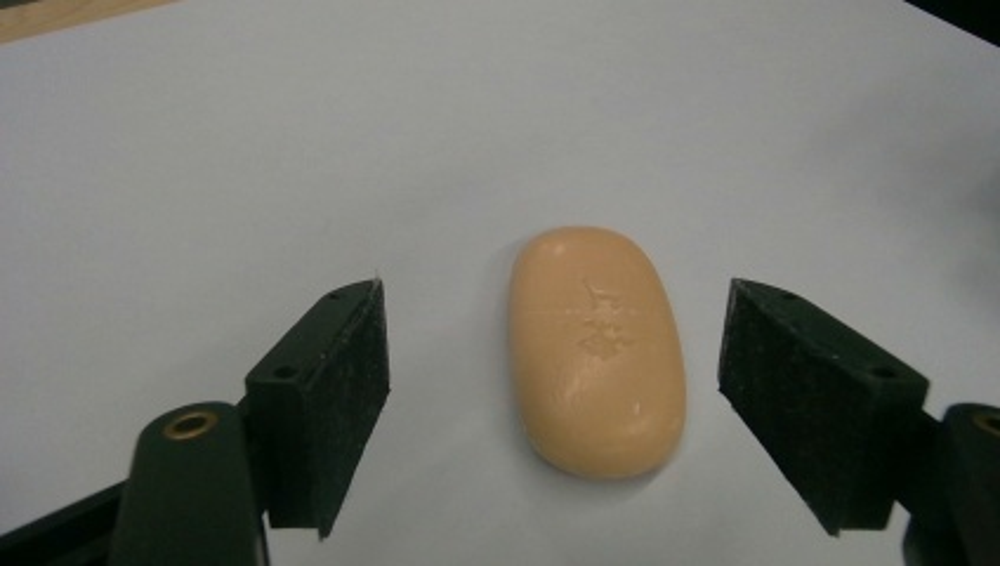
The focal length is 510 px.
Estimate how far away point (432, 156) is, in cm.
23.7
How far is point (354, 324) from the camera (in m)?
0.083
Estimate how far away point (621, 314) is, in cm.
16.8
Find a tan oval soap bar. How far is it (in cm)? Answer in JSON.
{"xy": [595, 345], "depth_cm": 16.1}
